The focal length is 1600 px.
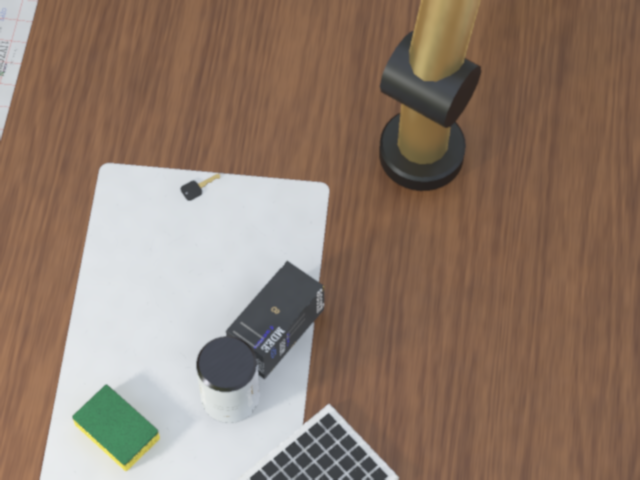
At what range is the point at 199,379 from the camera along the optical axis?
1934 millimetres

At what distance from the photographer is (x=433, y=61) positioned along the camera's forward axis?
6.427 feet

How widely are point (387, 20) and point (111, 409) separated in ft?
2.325

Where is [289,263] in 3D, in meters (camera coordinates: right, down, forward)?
(-0.039, 0.030, 2.039)

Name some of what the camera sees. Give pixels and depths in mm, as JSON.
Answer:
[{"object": "key", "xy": [196, 187], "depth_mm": 2168}, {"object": "sponge", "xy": [116, 427], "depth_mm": 1981}]

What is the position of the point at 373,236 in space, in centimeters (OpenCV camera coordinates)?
(7.2, -0.5, 213.9)

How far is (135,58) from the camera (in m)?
2.270

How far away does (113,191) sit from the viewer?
7.116 feet

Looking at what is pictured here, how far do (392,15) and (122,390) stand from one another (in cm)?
68.3

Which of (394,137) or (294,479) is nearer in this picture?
(294,479)

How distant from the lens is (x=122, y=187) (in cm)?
217.2

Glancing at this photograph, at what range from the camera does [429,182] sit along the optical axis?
2.147 meters

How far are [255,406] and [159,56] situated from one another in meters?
0.557

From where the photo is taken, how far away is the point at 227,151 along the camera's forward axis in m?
2.200

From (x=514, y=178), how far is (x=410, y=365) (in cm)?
31.5

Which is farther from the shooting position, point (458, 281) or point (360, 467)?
point (458, 281)

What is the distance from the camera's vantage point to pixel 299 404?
202.6 centimetres
